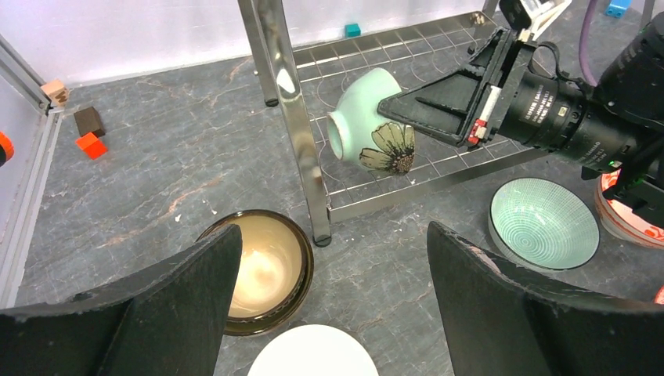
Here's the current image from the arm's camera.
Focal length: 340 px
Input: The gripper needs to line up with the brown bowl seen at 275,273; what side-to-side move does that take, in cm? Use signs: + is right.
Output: -6.6
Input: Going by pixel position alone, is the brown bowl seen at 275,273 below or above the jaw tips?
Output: Below
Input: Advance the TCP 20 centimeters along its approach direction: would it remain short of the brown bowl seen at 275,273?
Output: No
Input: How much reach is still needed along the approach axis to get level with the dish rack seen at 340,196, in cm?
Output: 20.0
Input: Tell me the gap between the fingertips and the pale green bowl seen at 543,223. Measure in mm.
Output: 354
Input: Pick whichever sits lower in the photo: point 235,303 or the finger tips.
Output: Point 235,303
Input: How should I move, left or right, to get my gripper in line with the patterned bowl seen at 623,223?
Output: right
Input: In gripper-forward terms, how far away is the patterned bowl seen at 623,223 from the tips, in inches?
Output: 4.6
